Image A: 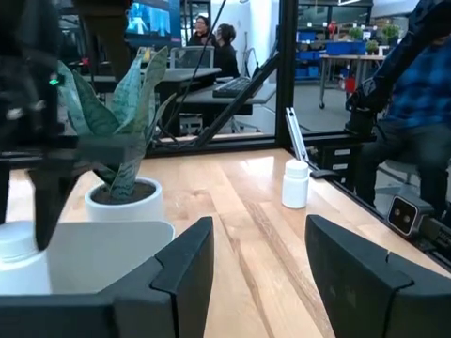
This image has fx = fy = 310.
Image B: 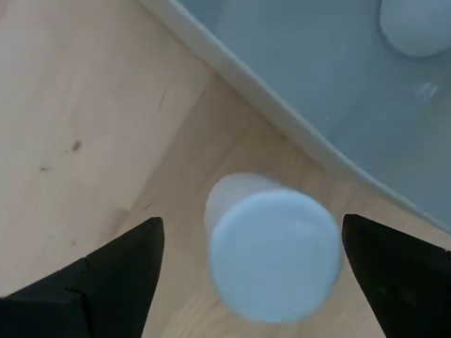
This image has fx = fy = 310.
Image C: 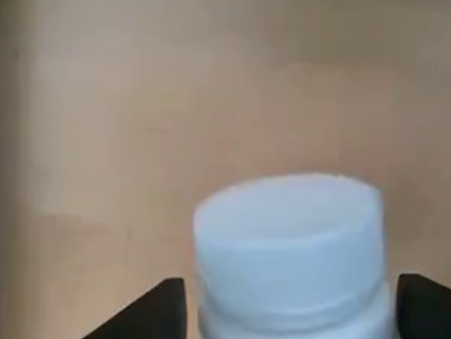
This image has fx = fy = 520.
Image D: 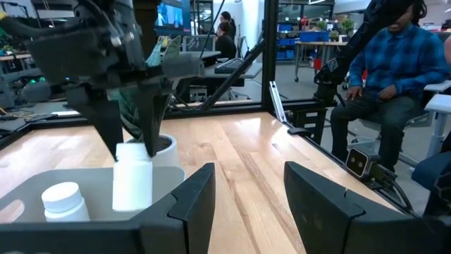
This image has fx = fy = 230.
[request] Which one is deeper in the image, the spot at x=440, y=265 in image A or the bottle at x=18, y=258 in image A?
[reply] The spot at x=440, y=265 in image A
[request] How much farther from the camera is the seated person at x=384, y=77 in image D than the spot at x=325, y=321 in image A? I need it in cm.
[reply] 114.4cm
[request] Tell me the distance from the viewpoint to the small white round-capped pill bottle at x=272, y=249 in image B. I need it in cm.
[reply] 7.9cm
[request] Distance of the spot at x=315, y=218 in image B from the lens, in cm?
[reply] 7.9cm
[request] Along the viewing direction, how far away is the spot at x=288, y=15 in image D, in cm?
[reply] 419.4cm
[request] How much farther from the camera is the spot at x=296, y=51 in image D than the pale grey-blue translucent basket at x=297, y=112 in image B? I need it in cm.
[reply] 422.7cm
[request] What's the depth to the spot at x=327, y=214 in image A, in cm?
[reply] 47.0cm
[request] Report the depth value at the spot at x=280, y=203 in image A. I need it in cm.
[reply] 50.2cm
